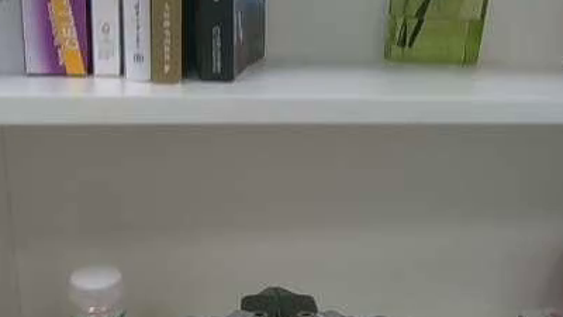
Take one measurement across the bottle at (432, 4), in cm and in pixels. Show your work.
True size ≈ 9.9 cm
Endpoints: (390, 1), (485, 9)
Size in the image = sqrt((485 - 390)^2 + (9 - 1)^2) = 95 px
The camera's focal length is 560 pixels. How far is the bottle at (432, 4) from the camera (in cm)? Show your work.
Depth = focal length * true size / size in the image = 560 * 9.9 / 95 = 58.4 cm
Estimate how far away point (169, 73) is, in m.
0.371
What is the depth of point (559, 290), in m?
0.776
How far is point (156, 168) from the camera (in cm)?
59.8
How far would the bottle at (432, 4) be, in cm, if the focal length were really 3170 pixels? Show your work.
Depth = focal length * true size / size in the image = 3170 * 9.9 / 95 = 330.3 cm
